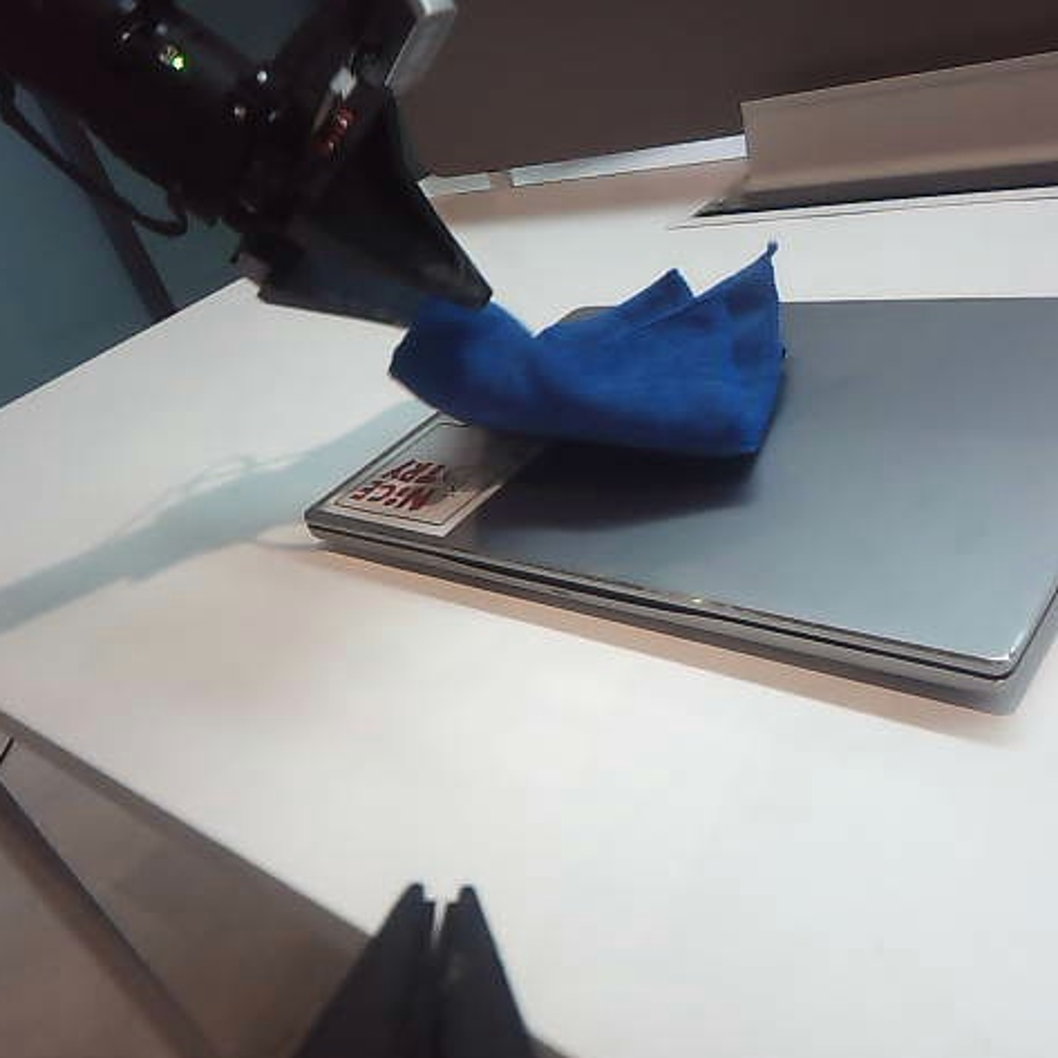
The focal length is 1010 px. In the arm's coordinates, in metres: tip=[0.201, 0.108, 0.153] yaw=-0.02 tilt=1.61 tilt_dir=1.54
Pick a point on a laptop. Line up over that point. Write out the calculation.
Laptop: pixel (907, 495)
Where the gripper would land: below the picture
Gap right in the picture ≈ 0.104 m
Gap up in the picture ≈ 0.250 m
Picture right, in the arm's axes = (cos(yaw), sin(yaw)) = (cos(-0.02), sin(-0.02)) = (1.000, -0.020)
Picture up, in the arm's axes = (-sin(yaw), cos(yaw)) = (0.020, 1.000)
Move = gap right · picture right + gap up · picture up = 0.104 · (1.000, -0.020) + 0.250 · (0.020, 1.000) = (0.109, 0.248) m
Target = tip + move = (0.201, 0.108) + (0.109, 0.248) = (0.310, 0.356) m
Length of the move = √(0.109² + 0.248²) = 0.271 m
Lined up before moving (within 0.02 m)? 0.271 ≥ 0.02, so no
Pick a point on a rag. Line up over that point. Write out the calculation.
Rag: pixel (605, 370)
Where the gripper would land: below the picture
Gap right in the picture ≈ 0.007 m
Gap up in the picture ≈ 0.380 m
Picture right, in the arm's axes = (cos(yaw), sin(yaw)) = (cos(-0.02), sin(-0.02)) = (1.000, -0.020)
Picture up, in the arm's axes = (-sin(yaw), cos(yaw)) = (0.020, 1.000)
Move = gap right · picture right + gap up · picture up = 0.007 · (1.000, -0.020) + 0.380 · (0.020, 1.000) = (0.015, 0.380) m
Target = tip + move = (0.201, 0.108) + (0.015, 0.380) = (0.216, 0.488) m
Length of the move = √(0.015² + 0.380²) = 0.380 m
Lined up before moving (within 0.02 m)? 0.380 ≥ 0.02, so no
